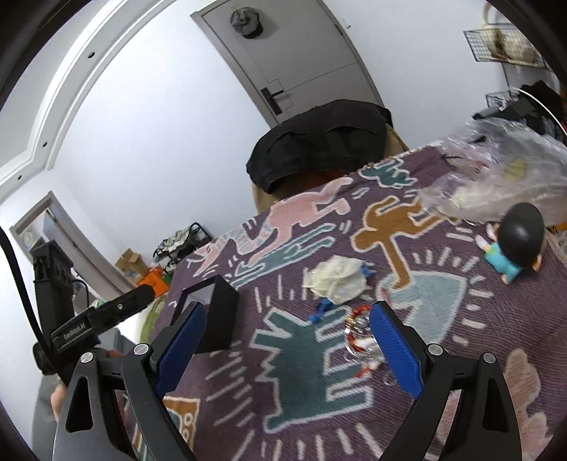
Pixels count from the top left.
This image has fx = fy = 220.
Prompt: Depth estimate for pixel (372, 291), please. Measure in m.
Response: 0.255 m, roughly.

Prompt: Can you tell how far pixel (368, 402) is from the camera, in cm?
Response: 15.8 cm, roughly.

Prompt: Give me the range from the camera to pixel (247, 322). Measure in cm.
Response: 32.8 cm from the camera.

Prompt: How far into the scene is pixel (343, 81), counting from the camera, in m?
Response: It's about 1.251 m away.

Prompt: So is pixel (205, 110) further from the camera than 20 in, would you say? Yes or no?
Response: yes

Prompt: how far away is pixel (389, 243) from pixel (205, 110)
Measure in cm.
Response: Around 166.6 cm.

